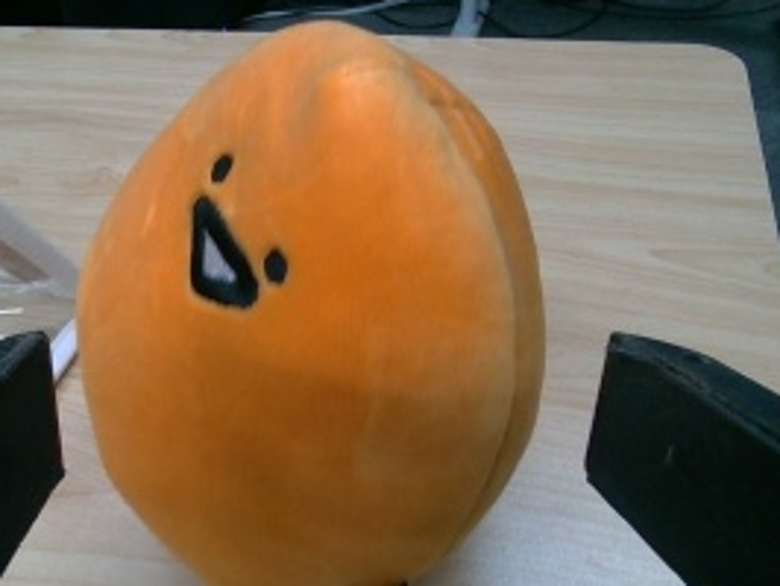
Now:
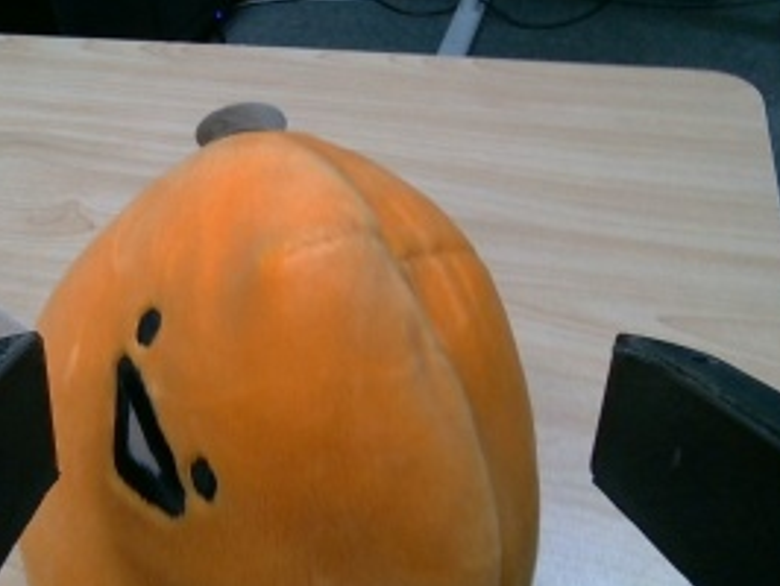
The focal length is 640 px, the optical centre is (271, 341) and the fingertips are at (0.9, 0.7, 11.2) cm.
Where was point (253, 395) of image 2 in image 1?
[319, 181]
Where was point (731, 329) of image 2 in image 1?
[718, 259]
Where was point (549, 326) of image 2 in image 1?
[552, 261]
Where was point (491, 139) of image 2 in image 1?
[493, 106]
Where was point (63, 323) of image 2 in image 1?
[136, 195]
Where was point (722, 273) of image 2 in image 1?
[710, 213]
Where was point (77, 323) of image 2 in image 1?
[151, 190]
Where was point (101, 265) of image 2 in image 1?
[172, 142]
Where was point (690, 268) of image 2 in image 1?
[680, 209]
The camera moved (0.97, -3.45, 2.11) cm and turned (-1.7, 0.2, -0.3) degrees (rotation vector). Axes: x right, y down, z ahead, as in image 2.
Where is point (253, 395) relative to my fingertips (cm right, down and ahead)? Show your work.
Same point in image 1: (319, 181)
Lens distortion: small
Without the rotation = (319, 181) rotated by (1.7, -0.2, 0.3) degrees = (318, 161)
Shift in y = 161 − 395 = -234 px
Pixels from centre = 161 − 341 = -180 px
Depth = (focal length × move down − pixels from centre × move ahead) / shift = (640 × (-3.45) − (-180) × 2.11) / (-234) = (-2208 − (-379.8)) / (-234) = -1828.2 / (-234) = 7.8 cm
Right of the camera = (x − centre x) × depth / focal length = (253 − 271) × 7.8 / 640 = -0.2 cm
Down from the camera = (y − centre y) × depth / focal length = (395 − 341) × 7.8 / 640 = 0.7 cm
From the fingertips = (right, down, depth) − fingertips = (-0.2, 0.7, 7.8) − (0.9, 0.7, 11.2) = (-1.1, 0.0, -3.4) cm
Between the fingers? maybe
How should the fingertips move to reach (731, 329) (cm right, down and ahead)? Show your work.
Same point in image 1: (718, 259)
Lens distortion: small
Without the rotation = (718, 259) rotated by (1.7, -0.2, 0.3) degrees = (717, 242)
Shift in y = 242 − 329 = -87 px
Pixels from centre = 242 − 341 = -99 px
Depth = (focal length × move down − pixels from centre × move ahead) / shift = (640 × (-3.45) − (-99) × 2.11) / (-87) = (-2208 − (-208.89)) / (-87) = -1999.11 / (-87) = 23.0 cm
Right of the camera ≈ 16.7 cm
Down from the camera ≈ -0.5 cm
From the fingertips = (right, down, depth) − fingertips = (16.7, -0.5, 23.0) − (0.9, 0.7, 11.2) = (15.8, -1.2, 11.8) cm
Between the fingers? no
